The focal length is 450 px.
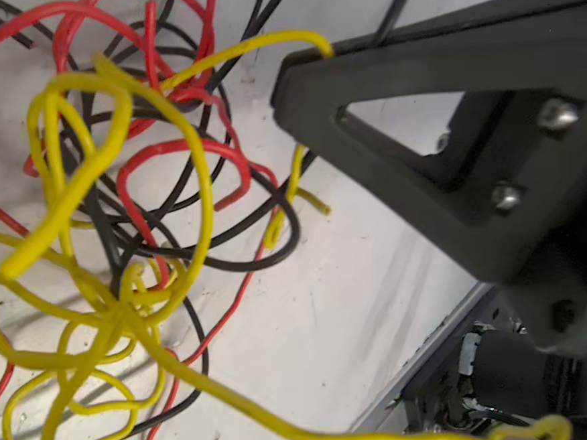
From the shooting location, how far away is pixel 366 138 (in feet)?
0.46

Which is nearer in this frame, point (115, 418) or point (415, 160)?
point (415, 160)

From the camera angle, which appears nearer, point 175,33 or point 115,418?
point 115,418

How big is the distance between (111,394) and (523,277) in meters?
0.15

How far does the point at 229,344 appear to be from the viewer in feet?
0.76

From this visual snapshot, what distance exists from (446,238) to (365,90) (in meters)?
0.05

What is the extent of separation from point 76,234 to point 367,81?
0.12m

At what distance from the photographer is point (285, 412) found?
0.26 meters

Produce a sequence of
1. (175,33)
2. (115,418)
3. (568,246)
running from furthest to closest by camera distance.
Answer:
1. (175,33)
2. (115,418)
3. (568,246)

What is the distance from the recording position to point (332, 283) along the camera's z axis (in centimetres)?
30.1

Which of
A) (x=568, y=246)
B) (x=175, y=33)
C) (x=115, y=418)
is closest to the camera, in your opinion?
(x=568, y=246)

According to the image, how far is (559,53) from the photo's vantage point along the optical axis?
11.8 centimetres

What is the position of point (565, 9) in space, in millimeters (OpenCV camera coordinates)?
(63, -47, 134)

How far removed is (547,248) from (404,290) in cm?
23.5

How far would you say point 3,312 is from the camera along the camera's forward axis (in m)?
0.14

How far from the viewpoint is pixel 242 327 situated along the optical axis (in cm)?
23.9

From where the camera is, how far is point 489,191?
0.462ft

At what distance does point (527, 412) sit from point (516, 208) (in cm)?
31.9

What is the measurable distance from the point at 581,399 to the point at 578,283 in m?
0.28

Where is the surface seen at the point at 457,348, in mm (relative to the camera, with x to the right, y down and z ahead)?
(130, 103, 420)

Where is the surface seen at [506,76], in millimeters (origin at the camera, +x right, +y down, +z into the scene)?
(46, -30, 122)

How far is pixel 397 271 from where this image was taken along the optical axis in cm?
36.3
